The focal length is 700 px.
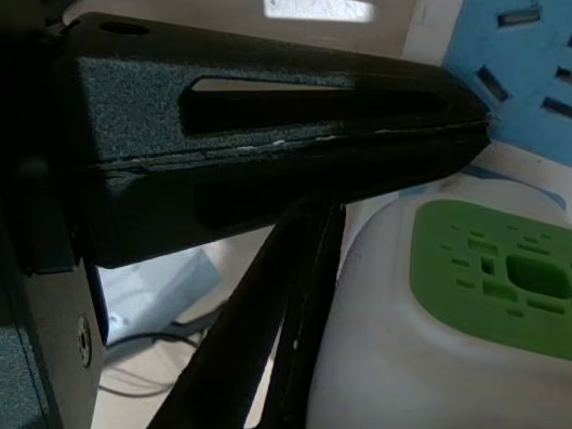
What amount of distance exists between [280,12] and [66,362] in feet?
0.322

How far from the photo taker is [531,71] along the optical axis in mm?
168

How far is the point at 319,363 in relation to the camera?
8.4cm

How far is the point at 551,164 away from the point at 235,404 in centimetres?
12.0

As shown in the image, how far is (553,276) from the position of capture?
8.7 centimetres

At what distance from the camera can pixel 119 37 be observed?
5.55 inches

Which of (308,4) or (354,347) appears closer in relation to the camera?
(354,347)

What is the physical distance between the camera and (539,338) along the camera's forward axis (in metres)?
0.075

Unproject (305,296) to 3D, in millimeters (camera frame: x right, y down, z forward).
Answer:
(3, 12, 99)

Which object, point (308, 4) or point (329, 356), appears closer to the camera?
point (329, 356)

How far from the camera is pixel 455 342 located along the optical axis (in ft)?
0.240

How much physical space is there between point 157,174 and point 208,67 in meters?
0.024

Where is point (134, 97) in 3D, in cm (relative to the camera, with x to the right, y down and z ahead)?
(-2.7, -2.1, 13.7)

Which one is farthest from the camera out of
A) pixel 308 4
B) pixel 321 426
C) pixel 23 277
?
pixel 308 4

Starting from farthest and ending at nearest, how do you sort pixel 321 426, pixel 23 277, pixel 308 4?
pixel 308 4 > pixel 23 277 > pixel 321 426

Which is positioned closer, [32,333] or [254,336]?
[254,336]

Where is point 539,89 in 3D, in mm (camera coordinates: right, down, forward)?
(63, -32, 168)

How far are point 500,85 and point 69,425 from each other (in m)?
0.126

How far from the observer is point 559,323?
0.254ft

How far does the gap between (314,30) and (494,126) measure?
53 millimetres

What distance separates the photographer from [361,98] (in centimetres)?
14.8

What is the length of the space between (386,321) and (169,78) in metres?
0.076

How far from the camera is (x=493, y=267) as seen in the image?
8.6 centimetres
